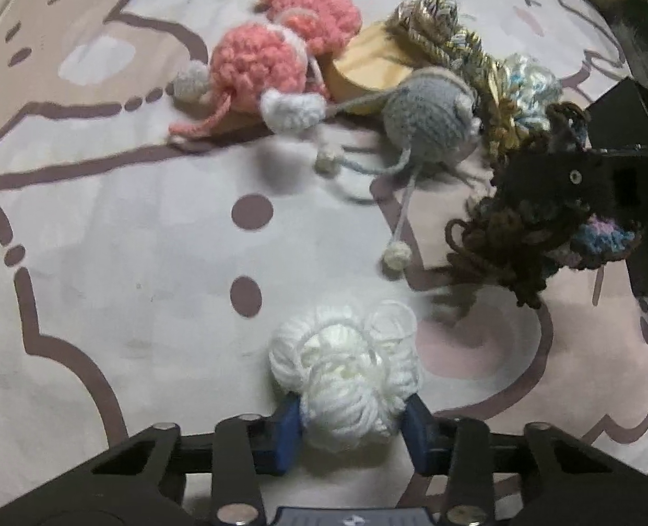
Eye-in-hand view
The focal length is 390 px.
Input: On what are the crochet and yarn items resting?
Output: On a printed fabric sheet
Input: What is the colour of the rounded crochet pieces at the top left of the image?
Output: Salmon pink
Input: what's the real distance pixel (133, 211) to the printed bed sheet at (118, 253)
Give it in m.
Output: 0.024 meters
Input: Measure how far the grey crochet toy at (426, 112) and pixel (550, 216) are from each other. Give it in m.
Output: 0.084 meters
Input: Quick one: depth of the grey crochet toy at (426, 112)? Give it in m.
Output: 0.188 meters
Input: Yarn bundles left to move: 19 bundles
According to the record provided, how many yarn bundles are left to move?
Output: 19 bundles
Input: the depth at the pink crochet toy at (260, 66)? Give it in m.
Output: 0.178 meters
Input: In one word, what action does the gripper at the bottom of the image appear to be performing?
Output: Grasping
